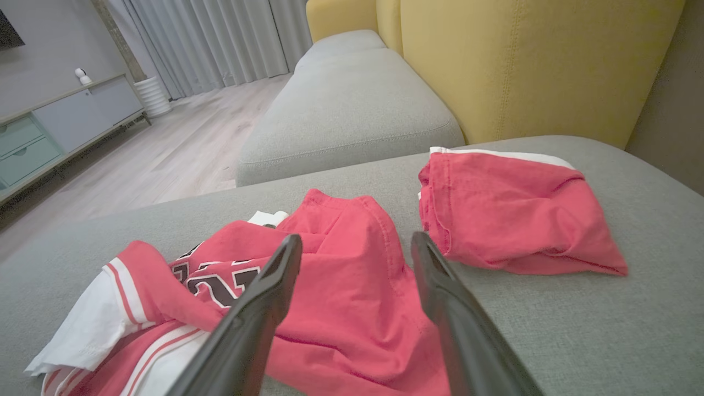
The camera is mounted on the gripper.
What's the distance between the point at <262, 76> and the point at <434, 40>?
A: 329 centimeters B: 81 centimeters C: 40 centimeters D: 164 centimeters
A
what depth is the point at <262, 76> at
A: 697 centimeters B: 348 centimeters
B
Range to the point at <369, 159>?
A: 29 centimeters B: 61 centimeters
B
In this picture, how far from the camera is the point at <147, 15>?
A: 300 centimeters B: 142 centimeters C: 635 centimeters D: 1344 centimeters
A
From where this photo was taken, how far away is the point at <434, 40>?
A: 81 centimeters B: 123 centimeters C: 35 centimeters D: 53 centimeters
A
